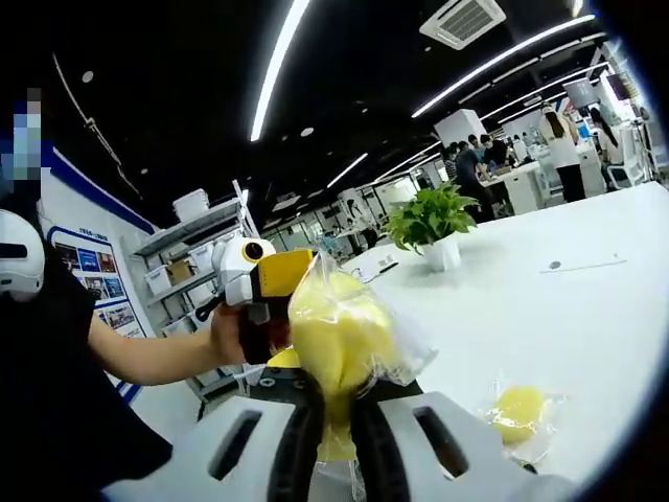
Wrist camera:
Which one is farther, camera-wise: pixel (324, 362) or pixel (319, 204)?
pixel (319, 204)

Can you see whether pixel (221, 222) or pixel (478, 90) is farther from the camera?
pixel (478, 90)

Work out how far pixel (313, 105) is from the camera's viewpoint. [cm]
265 cm

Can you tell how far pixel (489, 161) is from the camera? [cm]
306 cm

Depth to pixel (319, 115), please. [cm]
299 cm

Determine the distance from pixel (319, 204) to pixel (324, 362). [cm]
573 cm

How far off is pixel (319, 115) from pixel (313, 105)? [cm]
35 cm

